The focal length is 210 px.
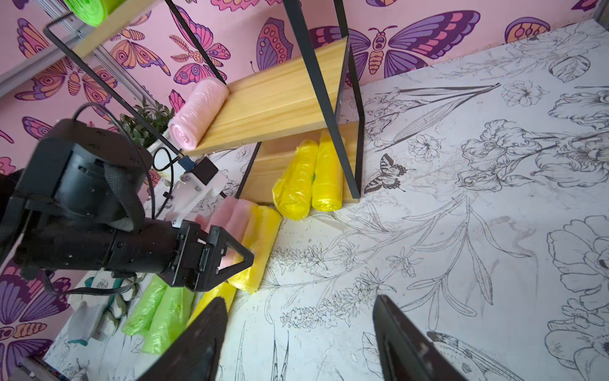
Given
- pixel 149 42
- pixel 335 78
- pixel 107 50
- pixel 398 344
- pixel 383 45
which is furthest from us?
pixel 107 50

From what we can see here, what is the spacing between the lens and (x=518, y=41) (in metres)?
0.44

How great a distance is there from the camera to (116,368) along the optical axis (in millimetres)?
394

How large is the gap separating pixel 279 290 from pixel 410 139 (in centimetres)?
35.1

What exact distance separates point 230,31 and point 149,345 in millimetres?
671

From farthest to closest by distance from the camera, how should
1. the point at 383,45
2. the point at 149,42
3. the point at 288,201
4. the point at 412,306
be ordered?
the point at 149,42 → the point at 383,45 → the point at 288,201 → the point at 412,306

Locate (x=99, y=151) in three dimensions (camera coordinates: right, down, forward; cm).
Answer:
(-15.6, -2.6, 16.7)

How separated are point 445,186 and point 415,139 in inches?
4.33

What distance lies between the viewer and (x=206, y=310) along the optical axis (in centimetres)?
8.4

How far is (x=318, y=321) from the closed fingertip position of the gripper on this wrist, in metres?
0.24

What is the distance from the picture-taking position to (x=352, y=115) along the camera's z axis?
52.3 cm

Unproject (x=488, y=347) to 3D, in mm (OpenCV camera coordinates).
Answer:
(197, 155, 222)

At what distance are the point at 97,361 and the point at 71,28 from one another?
82.1cm

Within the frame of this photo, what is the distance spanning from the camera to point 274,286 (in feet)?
1.17

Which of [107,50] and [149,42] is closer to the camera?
[149,42]

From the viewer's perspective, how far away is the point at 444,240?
293 mm

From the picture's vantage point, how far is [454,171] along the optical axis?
34.1cm

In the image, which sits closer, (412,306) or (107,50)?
(412,306)

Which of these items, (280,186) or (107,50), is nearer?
(280,186)

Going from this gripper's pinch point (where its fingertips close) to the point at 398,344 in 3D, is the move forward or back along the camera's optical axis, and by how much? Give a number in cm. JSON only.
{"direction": "back", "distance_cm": 1.9}

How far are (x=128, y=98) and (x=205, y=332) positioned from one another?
954 mm

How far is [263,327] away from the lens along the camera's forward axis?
32.6cm

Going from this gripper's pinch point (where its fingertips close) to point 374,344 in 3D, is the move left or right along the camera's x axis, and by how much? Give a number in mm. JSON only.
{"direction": "right", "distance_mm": 92}

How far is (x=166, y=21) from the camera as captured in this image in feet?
1.94

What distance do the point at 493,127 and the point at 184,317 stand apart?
1.979ft

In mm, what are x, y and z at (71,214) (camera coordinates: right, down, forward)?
(-187, 21, 175)

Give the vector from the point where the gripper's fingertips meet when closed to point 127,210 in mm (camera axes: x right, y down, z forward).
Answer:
(-155, -31, 98)
